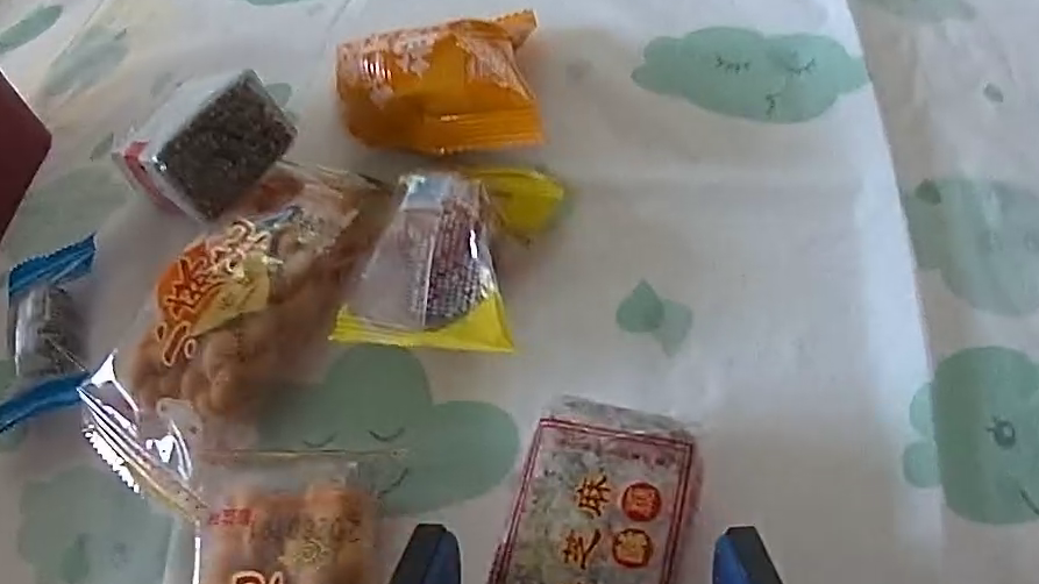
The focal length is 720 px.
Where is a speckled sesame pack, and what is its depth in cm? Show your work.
Location: (597, 538)
Endpoints: (506, 523), (683, 563)
Size in pixels = √((683 - 506)² + (563 - 523)²) = 181 px
Real size ≈ 3.3 cm
Distance = focal length × real size / size in pixels = 720 × 3.3 / 181 = 13.1 cm
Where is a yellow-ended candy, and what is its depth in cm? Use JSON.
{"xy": [440, 270], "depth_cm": 15.6}
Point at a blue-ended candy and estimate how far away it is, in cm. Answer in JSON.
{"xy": [44, 334], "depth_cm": 16.4}
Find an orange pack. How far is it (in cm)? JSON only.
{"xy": [440, 84], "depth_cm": 16.6}
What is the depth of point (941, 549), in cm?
13.8
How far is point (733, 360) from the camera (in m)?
0.162
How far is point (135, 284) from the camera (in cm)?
19.1
